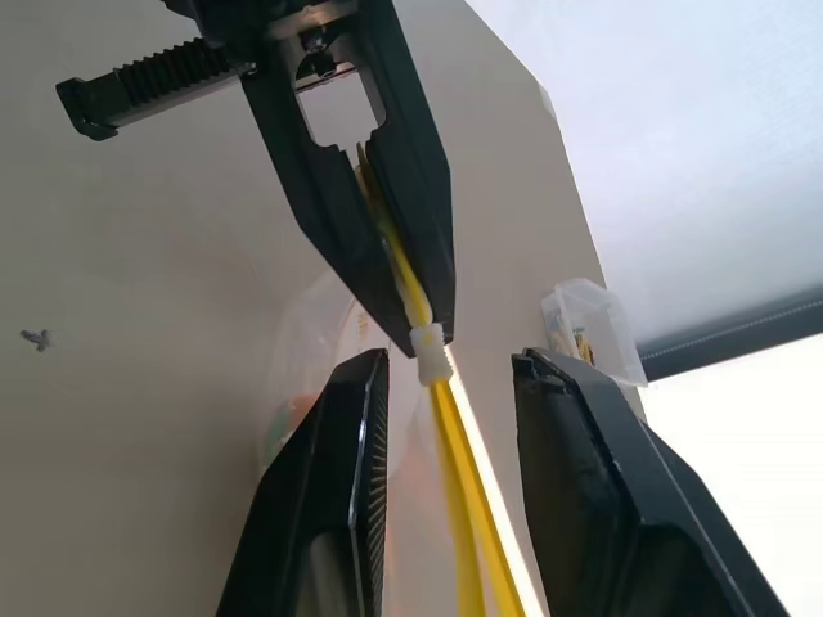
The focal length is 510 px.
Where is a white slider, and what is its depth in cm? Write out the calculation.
Location: (427, 346)
Opposite edges: (423, 327), (437, 381)
Size in pixels = sqrt((437 - 423)**2 + (381 - 327)**2) = 56 px
True size ~ 1.2 cm
Depth = focal length * true size / size in pixels = 510 * 1.2 / 56 = 10.9 cm
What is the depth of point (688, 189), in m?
0.889
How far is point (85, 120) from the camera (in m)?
0.124
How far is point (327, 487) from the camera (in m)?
0.063
